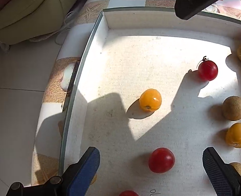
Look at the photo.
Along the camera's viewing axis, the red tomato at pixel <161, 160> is 12 cm out.
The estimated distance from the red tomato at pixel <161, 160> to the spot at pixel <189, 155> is 3 cm.
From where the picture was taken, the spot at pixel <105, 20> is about 19 cm away.
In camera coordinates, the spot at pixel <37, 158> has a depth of 17 cm.
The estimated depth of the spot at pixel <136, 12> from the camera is 18 cm.
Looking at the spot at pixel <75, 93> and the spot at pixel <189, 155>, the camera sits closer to the spot at pixel <189, 155>.
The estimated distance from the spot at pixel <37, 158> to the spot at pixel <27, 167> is 91 cm.
